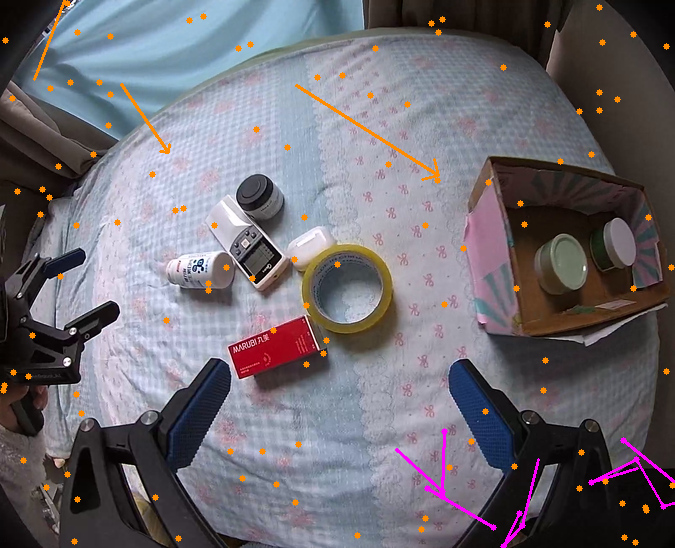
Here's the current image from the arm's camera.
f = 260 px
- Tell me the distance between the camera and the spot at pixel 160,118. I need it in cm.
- 44.2 cm
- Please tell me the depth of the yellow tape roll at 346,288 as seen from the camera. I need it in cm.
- 30.4 cm
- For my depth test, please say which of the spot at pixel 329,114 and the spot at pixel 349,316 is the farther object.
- the spot at pixel 329,114
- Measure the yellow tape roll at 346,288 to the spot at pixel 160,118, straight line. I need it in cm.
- 65.9 cm
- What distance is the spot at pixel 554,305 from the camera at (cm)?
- 24.1 cm
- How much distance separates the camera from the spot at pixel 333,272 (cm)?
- 30.9 cm
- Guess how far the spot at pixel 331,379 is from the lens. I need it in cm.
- 28.6 cm
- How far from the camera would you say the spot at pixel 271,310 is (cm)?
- 31.5 cm
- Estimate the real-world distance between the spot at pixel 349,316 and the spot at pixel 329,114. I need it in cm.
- 31.8 cm
